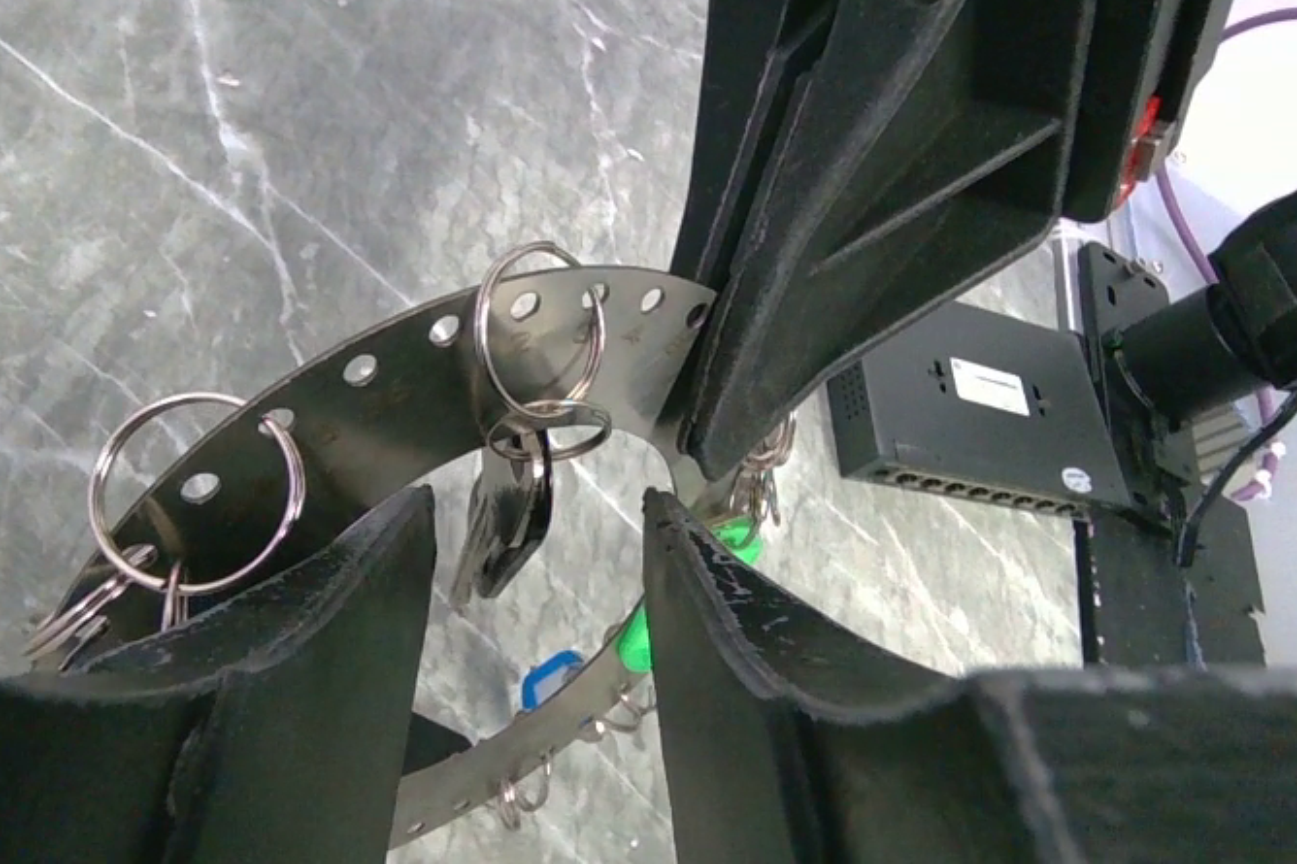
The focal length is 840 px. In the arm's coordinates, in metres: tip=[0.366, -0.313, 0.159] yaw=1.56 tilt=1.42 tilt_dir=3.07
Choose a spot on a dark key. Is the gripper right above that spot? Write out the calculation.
Dark key: at (507, 503)
Going straight down, the gripper lands at: (536, 501)
Error right in the picture ≈ -0.009 m
Error up in the picture ≈ -0.008 m
Picture right, in the arm's axes = (cos(yaw), sin(yaw)) = (cos(1.56), sin(1.56)) = (0.011, 1.000)
Picture up, in the arm's axes = (-sin(yaw), cos(yaw)) = (-1.000, 0.011)
Move = error right · picture right + error up · picture up = -0.009 · (0.011, 1.000) + (-0.008) · (-1.000, 0.011) = (0.008, -0.009) m
Goal = tip + move = (0.366, -0.313) + (0.008, -0.009) = (0.374, -0.322) m
Length of the move = √(0.008² + (-0.009)²) = 0.012 m
Lined up (within 0.02 m)? 0.012 < 0.02, so yes
